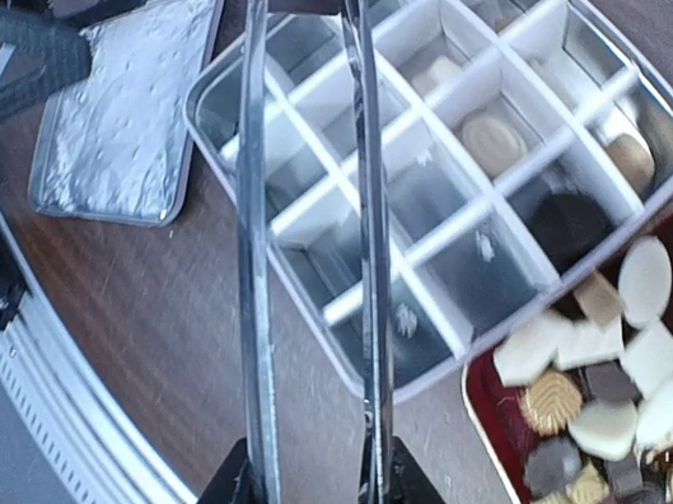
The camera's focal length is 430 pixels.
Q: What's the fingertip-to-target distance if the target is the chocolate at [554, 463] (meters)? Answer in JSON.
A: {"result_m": 0.141}
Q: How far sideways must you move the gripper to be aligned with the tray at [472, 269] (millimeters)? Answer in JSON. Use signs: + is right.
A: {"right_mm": 76}
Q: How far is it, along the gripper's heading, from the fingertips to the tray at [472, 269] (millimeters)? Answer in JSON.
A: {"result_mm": 113}
